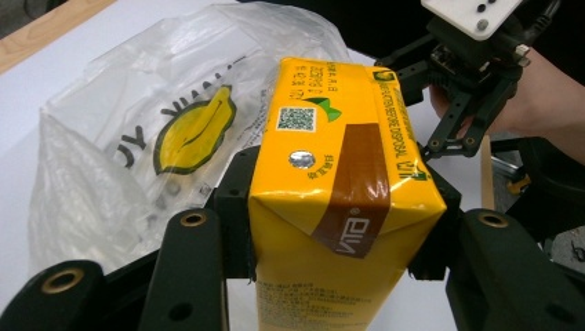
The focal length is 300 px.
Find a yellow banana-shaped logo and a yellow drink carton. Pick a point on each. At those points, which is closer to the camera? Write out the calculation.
Yellow banana-shaped logo: pixel (193, 130), depth ~ 27.5 cm
Yellow drink carton: pixel (338, 200), depth ~ 6.6 cm
Compare the depths: 6.6 < 27.5
Closer: yellow drink carton
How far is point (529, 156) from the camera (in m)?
0.34
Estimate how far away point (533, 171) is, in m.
0.34
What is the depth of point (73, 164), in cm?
16.2
